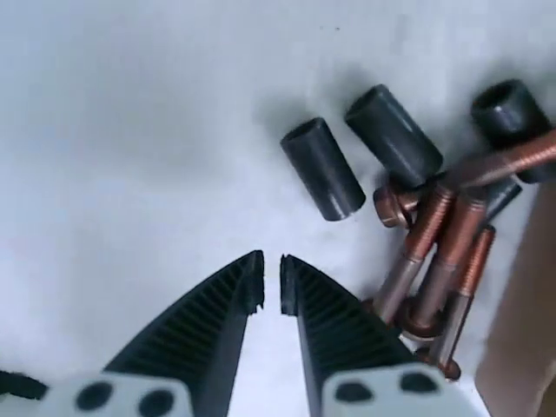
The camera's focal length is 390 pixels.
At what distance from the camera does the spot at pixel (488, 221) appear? 16.0 centimeters
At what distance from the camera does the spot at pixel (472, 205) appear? 14.5 centimeters
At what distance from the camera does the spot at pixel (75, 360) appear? 18.9 centimeters
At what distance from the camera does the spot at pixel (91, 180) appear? 15.9 centimeters
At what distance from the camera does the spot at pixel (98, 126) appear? 15.2 centimeters
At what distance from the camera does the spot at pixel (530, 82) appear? 15.1 centimeters
